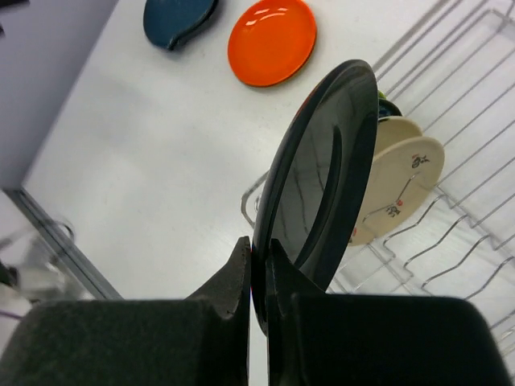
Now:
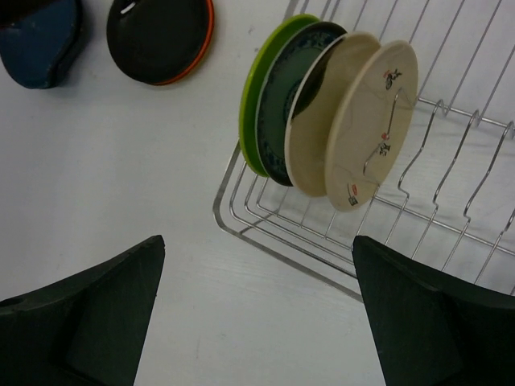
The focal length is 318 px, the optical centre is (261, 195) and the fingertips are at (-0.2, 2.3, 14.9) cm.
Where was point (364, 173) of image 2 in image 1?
[363, 221]
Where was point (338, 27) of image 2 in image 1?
[394, 108]
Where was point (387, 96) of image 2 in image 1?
[410, 172]
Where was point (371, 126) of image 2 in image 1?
[389, 188]
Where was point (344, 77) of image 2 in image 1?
[380, 142]
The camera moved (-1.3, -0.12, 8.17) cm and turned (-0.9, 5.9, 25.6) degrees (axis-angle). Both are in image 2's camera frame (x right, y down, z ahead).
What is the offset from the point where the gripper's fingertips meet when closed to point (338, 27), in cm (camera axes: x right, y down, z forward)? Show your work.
Same point in image 1: (394, 108)
Lens distortion: small
Without the rotation = (394, 108) rotated by (0.9, -5.9, -25.6) degrees = (309, 65)
Parallax in y = 65 - 27 = 38 px
Pixels from centre = 65 - 195 = -130 px
Depth = (focal length * move down - pixels from centre * move ahead) / parallax = (318 * (-0.12) - (-130) * 8.17) / 38 = (-38.16 - (-1062.1)) / 38 = 1023.94 / 38 = 26.9 cm
Right of the camera: about 6.6 cm
Down from the camera: about -14.4 cm
From the fingertips = (right, down, depth) - fingertips = (6.6, -14.4, 26.9) - (-0.2, 2.3, 14.9) = (6.8, -16.7, 12.0) cm
Between the fingers? no
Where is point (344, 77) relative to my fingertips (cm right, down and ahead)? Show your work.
Same point in image 1: (380, 142)
Lens distortion: small
Without the rotation = (380, 142) rotated by (0.9, -5.9, -25.6) degrees = (311, 100)
Parallax in x = 311 - 344 = -33 px
Pixels from centre = 311 - 261 = 50 px
Depth = (focal length * move right - pixels from centre * move ahead) / parallax = (318 * (-1.3) - 50 * 8.17) / (-33) = (-413.4 - 408.5) / (-33) = -821.9 / (-33) = 24.9 cm
Right of the camera = (x - centre x) * depth / focal length = (344 - 261) * 24.9 / 318 = 6.5 cm
Down from the camera = (y - centre y) * depth / focal length = (77 - 195) * 24.9 / 318 = -9.2 cm
From the fingertips = (right, down, depth) - fingertips = (6.5, -9.2, 24.9) - (-0.2, 2.3, 14.9) = (6.7, -11.5, 10.0) cm
Between the fingers? no
